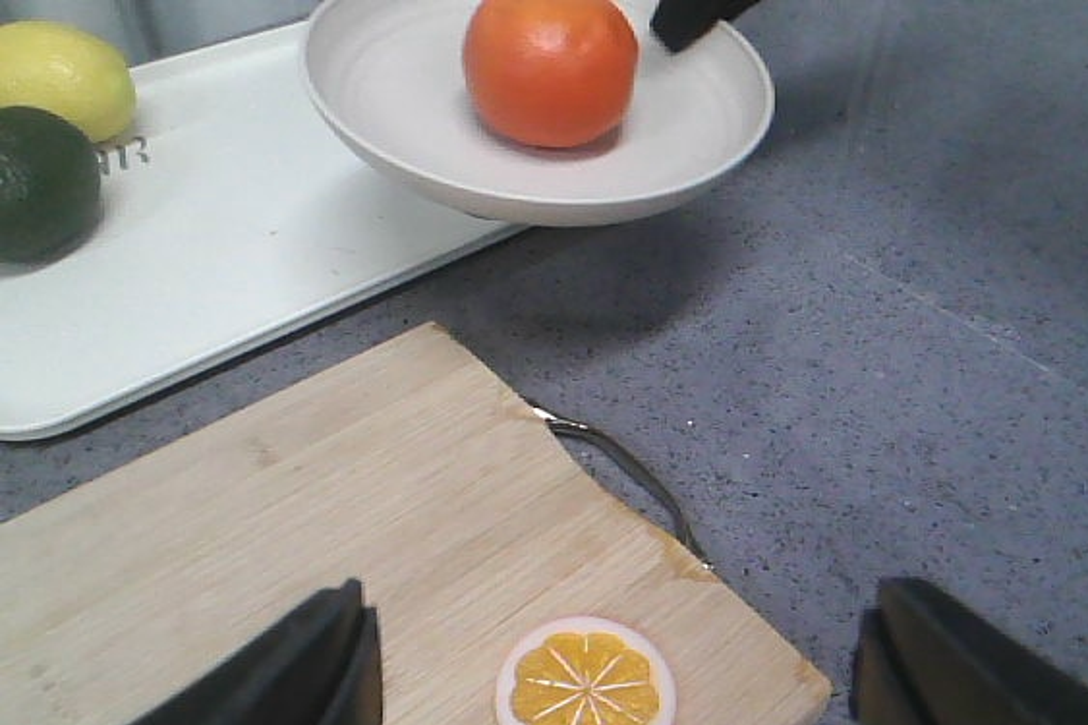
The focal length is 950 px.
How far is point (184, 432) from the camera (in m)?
0.402
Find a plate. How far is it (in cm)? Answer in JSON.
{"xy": [379, 58], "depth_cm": 42.0}
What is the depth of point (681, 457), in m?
0.405
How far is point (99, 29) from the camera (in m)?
0.591
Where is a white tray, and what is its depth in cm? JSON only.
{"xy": [246, 227], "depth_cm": 49.4}
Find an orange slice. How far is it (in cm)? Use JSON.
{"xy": [586, 700], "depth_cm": 30.6}
